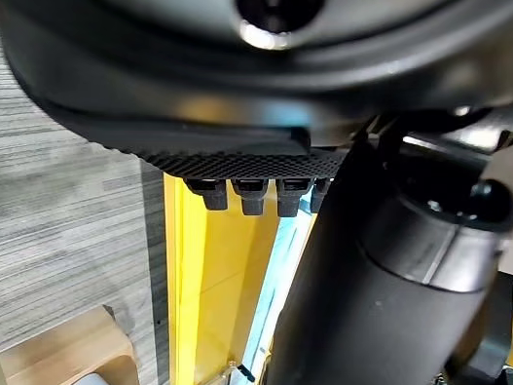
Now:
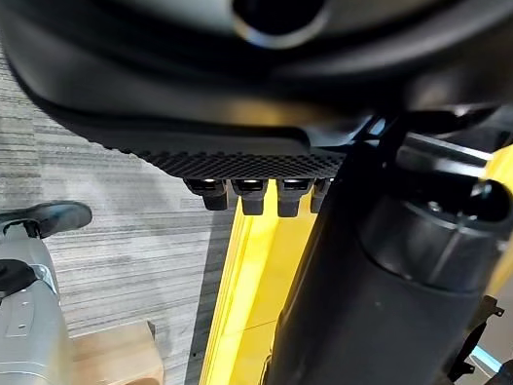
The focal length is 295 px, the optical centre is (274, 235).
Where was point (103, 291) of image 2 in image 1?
[48, 289]
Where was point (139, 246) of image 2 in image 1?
[72, 237]
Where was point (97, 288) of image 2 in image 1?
[40, 288]
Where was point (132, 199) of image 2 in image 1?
[51, 193]
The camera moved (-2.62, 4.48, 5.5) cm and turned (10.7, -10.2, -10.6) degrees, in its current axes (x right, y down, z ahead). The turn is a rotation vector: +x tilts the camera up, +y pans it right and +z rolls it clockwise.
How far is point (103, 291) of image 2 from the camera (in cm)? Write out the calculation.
Same point in image 1: (48, 289)
Lens distortion: small
With the camera's turn undone = (48, 289) rotated by (-10.7, 10.2, 10.6) degrees = (105, 303)
Shift in y = 303 - 291 = 12 px
Pixels from centre = 303 - 235 = 68 px
Depth = (focal length · move down - pixels from centre · move ahead) / shift = (295 · 4.48 - 68 · 5.5) / 12 = (1321.6 - 374) / 12 = 947.6 / 12 = 79.0 cm
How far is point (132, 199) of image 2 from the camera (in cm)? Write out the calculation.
Same point in image 1: (51, 193)
Lens distortion: small
With the camera's turn undone = (51, 193) rotated by (-10.7, 10.2, 10.6) degrees = (132, 219)
Shift in y = 219 - 199 = 20 px
Pixels from centre = 219 - 235 = -16 px
Depth = (focal length · move down - pixels from centre · move ahead) / shift = (295 · 4.48 - (-16) · 5.5) / 20 = (1321.6 - (-88)) / 20 = 1409.6 / 20 = 70.5 cm
